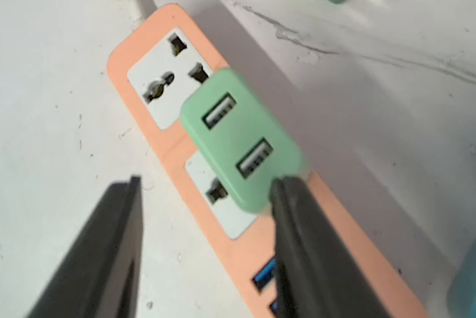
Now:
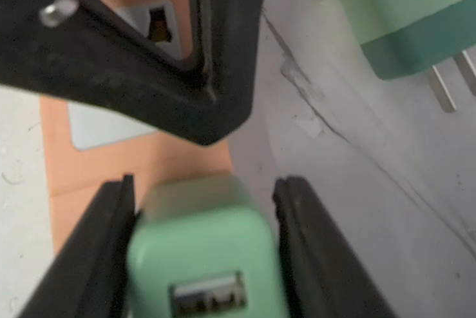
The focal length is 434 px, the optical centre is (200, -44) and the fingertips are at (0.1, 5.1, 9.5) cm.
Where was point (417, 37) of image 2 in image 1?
out of view
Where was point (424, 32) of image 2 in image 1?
out of view
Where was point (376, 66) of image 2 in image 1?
out of view
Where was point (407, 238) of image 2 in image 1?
[403, 91]
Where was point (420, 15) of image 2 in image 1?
out of view
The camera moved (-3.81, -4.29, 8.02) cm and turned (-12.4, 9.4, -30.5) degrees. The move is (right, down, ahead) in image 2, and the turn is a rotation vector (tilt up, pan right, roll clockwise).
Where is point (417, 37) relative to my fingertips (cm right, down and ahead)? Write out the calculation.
In image 1: out of view, so can't triangulate
Depth by eye ≈ 13.8 cm
Right of the camera ≈ 6.9 cm
Down from the camera ≈ 2.4 cm
From the fingertips = (right, down, depth) - fingertips = (6.9, 2.4, 13.8) - (0.1, 5.1, 9.5) = (6.8, -2.7, 4.3) cm
Is that point where the fingertips would close? no
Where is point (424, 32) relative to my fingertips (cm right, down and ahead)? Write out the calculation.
In image 1: out of view, so can't triangulate
Depth by eye ≈ 13.9 cm
Right of the camera = (x - centre x) · depth / focal length = (424 - 200) · 13.9 / 434 = 7.2 cm
Down from the camera = (y - centre y) · depth / focal length = (32 - (-44)) · 13.9 / 434 = 2.4 cm
From the fingertips = (right, down, depth) - fingertips = (7.2, 2.4, 13.9) - (0.1, 5.1, 9.5) = (7.1, -2.7, 4.4) cm
Is that point where the fingertips would close? no
